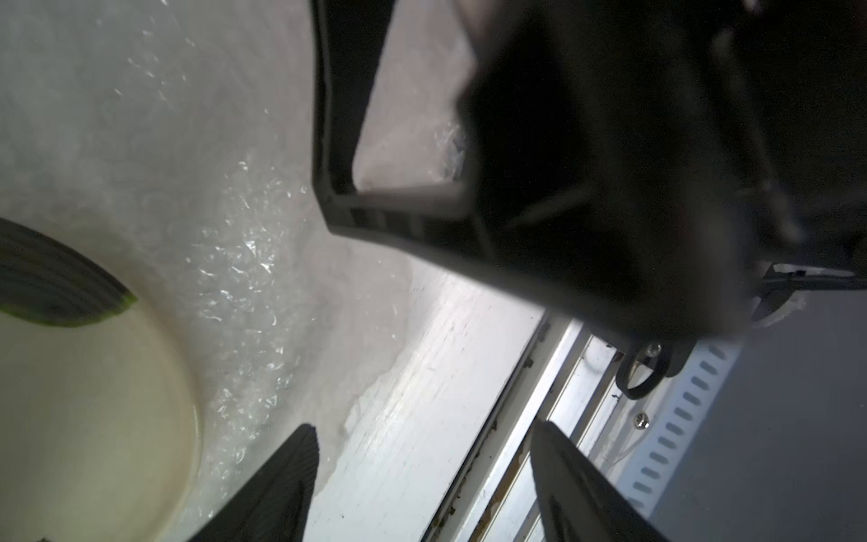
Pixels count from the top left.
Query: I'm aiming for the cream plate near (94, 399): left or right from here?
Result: Left
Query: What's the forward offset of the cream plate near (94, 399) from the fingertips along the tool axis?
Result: 2.8 cm
